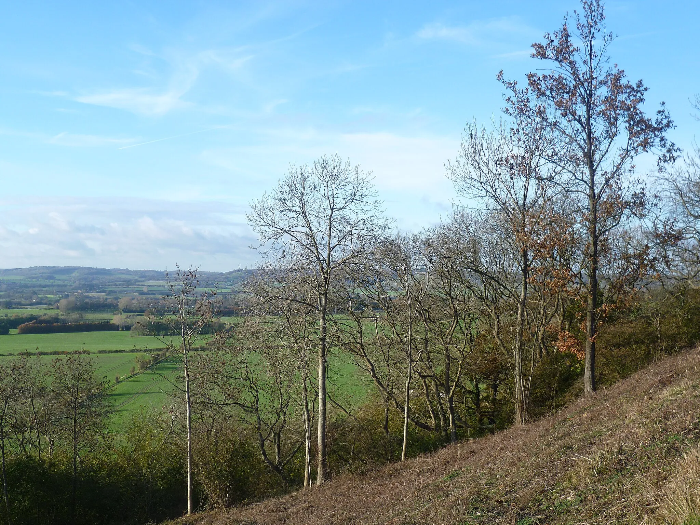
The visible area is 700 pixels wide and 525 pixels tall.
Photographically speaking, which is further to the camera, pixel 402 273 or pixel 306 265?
pixel 402 273

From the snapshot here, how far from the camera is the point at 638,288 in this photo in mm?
14555

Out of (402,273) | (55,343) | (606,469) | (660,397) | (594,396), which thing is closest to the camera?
(606,469)

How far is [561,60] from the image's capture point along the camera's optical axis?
1377 centimetres

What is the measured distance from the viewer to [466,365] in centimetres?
2372

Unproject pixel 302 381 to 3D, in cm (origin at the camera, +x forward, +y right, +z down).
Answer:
(2161, -223, 563)

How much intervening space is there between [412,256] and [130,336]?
30.7m

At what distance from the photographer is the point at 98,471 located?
22609mm

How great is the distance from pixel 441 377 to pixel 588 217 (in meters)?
13.2

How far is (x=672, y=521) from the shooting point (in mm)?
4336

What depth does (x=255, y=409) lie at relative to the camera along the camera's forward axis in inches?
1005

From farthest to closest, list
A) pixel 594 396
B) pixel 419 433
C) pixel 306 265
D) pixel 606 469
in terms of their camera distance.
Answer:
1. pixel 419 433
2. pixel 306 265
3. pixel 594 396
4. pixel 606 469

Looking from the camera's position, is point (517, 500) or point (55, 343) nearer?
point (517, 500)

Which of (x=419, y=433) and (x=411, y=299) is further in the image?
(x=419, y=433)

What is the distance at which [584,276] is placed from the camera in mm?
18156

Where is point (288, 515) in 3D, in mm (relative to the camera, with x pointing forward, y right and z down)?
(11492, -1530, 6348)

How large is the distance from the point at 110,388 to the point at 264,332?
47.2ft

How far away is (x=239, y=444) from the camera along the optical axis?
83.2ft

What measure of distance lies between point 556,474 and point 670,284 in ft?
76.1

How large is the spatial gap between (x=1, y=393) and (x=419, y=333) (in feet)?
61.4

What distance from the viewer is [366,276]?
20.5m

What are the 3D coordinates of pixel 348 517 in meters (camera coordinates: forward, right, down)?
(9.27, -0.04, 5.15)

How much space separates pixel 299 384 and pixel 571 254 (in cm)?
1426
